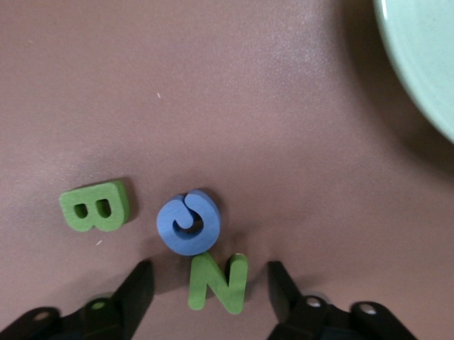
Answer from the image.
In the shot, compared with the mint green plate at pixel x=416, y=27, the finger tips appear lower.
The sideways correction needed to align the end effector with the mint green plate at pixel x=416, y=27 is 9 centimetres to the right.
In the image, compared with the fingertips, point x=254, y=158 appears higher.
